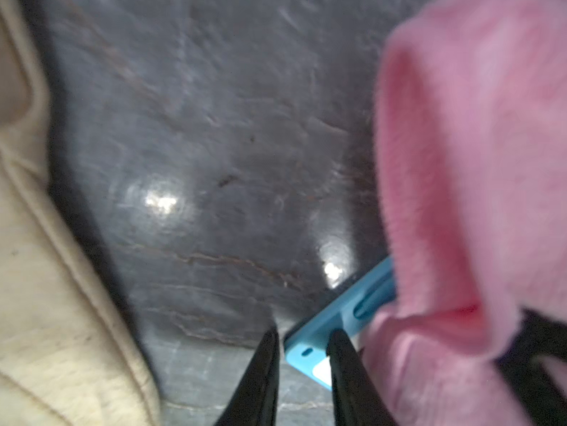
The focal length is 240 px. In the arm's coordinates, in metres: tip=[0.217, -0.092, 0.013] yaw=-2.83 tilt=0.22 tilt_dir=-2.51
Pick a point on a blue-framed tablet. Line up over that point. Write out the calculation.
Blue-framed tablet: pixel (347, 314)
Spot straight below the gripper: (297, 343)
Offset right in the picture ~ 0.019 m
Offset up in the picture ~ 0.015 m
Picture right, in the arm's axes = (cos(yaw), sin(yaw)) = (cos(-2.83), sin(-2.83)) = (-0.952, -0.307)
Picture up, in the arm's axes = (-sin(yaw), cos(yaw)) = (0.307, -0.952)
Move = offset right * picture right + offset up * picture up = 0.019 * (-0.952, -0.307) + 0.015 * (0.307, -0.952) = (-0.013, -0.020) m
New position = tip + move = (0.217, -0.092) + (-0.013, -0.020) = (0.204, -0.112) m
Length of the move = sqrt((-0.013)**2 + (-0.020)**2) = 0.024 m
Lined up before the move (within 0.02 m)? 0.024 >= 0.02, so no
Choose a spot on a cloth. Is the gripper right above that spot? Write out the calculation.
Cloth: pixel (48, 363)
Spot straight below the gripper: (297, 343)
Offset right in the picture ~ -0.077 m
Offset up in the picture ~ 0.015 m (measured parallel to the ground, though from here the point appears below the landing spot)
Picture right, in the arm's axes = (cos(yaw), sin(yaw)) = (cos(-2.83), sin(-2.83)) = (-0.952, -0.307)
Picture up, in the arm's axes = (-sin(yaw), cos(yaw)) = (0.307, -0.952)
Move = offset right * picture right + offset up * picture up = -0.077 * (-0.952, -0.307) + 0.015 * (0.307, -0.952) = (0.078, 0.009) m
New position = tip + move = (0.217, -0.092) + (0.078, 0.009) = (0.295, -0.083) m
Length of the move = sqrt(0.078**2 + 0.009**2) = 0.079 m
Lined up (within 0.02 m)? 0.079 >= 0.02, so no
